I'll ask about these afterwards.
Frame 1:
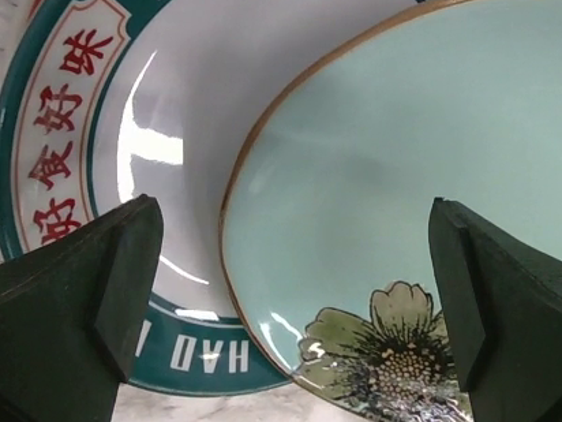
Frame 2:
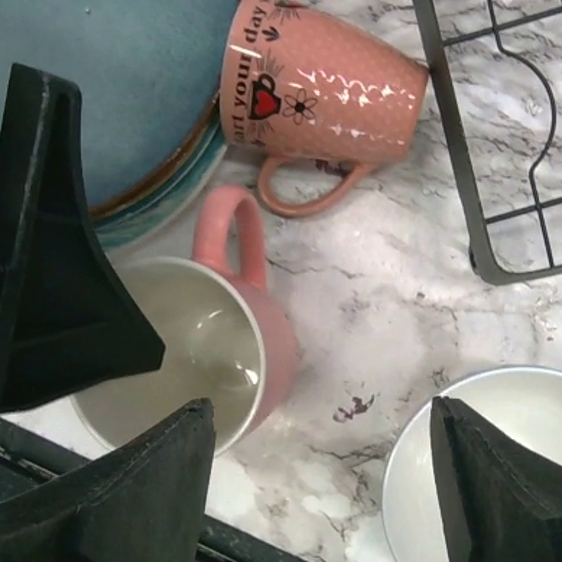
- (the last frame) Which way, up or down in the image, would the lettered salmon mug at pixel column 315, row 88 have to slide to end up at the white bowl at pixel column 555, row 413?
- Down.
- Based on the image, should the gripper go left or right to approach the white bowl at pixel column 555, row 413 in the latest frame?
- Right.
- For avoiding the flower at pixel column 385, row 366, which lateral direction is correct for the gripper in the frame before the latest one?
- Left.
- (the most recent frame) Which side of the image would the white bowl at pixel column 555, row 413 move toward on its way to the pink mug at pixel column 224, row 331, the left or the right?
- Left.
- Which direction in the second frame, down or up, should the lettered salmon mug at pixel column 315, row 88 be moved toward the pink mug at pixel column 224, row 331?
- Down.
